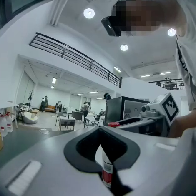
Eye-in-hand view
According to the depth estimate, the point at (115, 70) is 6.28 m from the camera.
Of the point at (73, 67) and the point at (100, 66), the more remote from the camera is the point at (100, 66).
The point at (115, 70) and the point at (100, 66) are 3.10 m apart.
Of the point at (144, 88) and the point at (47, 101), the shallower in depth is the point at (144, 88).
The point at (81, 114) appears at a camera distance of 5.37 m.
